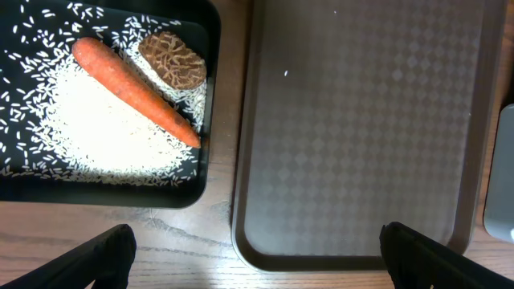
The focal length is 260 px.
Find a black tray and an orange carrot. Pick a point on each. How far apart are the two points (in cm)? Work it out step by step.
Black tray: pixel (24, 185), depth ~ 23.7 cm
Orange carrot: pixel (132, 92), depth ~ 23.0 cm
Difference across the image ~ 13.3 cm
Depth difference = 23.7 - 23.0 = 0.7 cm
Distance = sqrt(difference across the image**2 + depth difference**2) = sqrt(13.3**2 + 0.7**2) = 13.3 cm
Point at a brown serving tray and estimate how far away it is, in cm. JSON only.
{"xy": [361, 120], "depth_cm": 29.8}
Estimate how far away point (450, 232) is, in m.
0.33
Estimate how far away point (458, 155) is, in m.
0.32
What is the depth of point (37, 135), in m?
0.24
